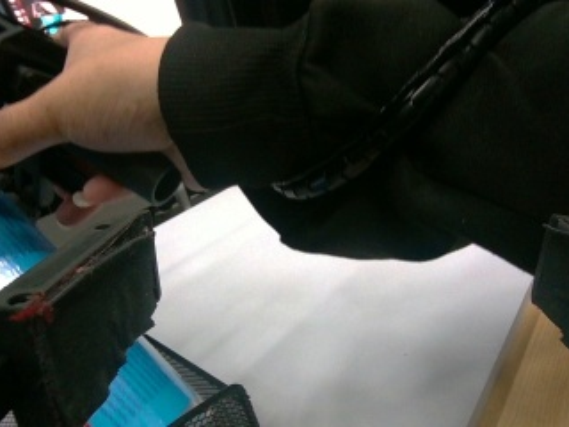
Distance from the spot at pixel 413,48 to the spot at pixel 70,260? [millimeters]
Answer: About 126 mm, straight-line.
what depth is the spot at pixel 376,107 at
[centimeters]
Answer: Close to 14.3 cm.
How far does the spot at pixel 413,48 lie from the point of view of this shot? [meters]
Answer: That's 0.136 m.
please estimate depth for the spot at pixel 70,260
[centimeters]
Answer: Somewhere near 7.1 cm.
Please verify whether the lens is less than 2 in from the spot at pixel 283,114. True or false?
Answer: false
